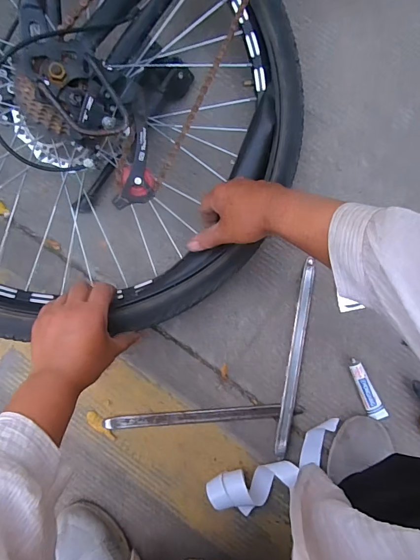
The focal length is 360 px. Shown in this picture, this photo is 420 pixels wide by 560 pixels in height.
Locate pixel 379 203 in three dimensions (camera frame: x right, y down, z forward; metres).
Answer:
(0.250, -0.113, 0.536)

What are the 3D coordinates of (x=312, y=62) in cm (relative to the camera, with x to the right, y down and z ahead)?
(15.9, -33.8, 56.3)

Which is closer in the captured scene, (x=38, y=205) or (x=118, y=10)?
(x=118, y=10)

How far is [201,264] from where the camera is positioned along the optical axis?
46.0cm

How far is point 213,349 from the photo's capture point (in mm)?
542

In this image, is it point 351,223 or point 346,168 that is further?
point 346,168

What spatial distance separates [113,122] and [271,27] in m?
0.25

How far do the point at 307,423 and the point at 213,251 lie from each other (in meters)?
0.29

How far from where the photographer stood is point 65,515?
51.1cm

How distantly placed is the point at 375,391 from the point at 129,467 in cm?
38.2

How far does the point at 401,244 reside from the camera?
247 millimetres

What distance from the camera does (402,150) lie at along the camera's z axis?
0.54 metres

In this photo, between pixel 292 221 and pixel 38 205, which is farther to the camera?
pixel 38 205

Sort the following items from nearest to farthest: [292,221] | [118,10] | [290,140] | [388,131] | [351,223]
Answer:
[351,223], [292,221], [118,10], [290,140], [388,131]

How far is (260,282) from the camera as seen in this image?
54.7 centimetres

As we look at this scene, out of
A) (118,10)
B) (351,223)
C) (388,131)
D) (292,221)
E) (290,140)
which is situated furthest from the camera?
(388,131)

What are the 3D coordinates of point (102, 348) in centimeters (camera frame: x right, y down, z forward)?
(-11.5, 7.3, 38.8)

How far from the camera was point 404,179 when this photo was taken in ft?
1.75

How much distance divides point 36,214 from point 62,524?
453 mm

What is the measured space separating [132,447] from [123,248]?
0.983ft

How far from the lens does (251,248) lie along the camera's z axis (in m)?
0.48

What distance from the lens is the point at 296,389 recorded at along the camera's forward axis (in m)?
0.53

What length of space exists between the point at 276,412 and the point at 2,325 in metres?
0.39
